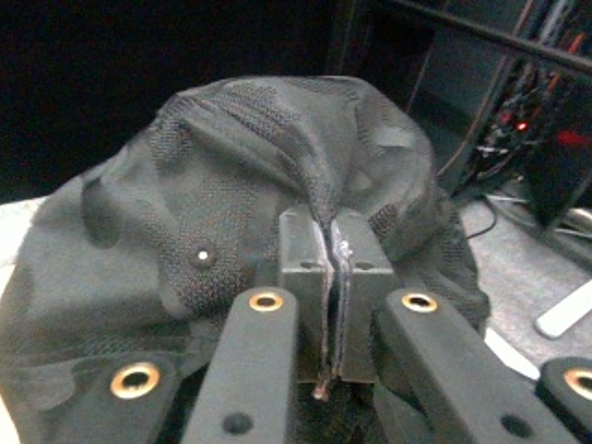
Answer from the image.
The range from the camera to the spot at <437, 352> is six centimetres.
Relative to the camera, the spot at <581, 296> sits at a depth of one hundred forty-two centimetres.
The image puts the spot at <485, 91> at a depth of one hundred twenty-nine centimetres.
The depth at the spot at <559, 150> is one hundred sixty centimetres.
